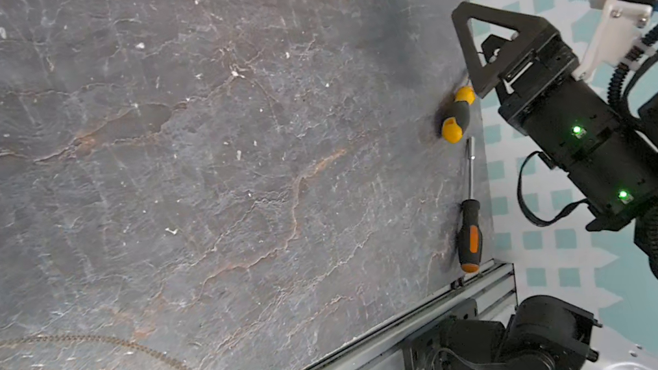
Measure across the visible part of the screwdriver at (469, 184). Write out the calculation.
Real size ≈ 19.8 cm
Opposite edges: (469, 137), (469, 272)
Apparent size = 272 − 137 = 135 px
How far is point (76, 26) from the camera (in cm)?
22.9
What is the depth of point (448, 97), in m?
0.606
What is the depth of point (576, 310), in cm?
45.1
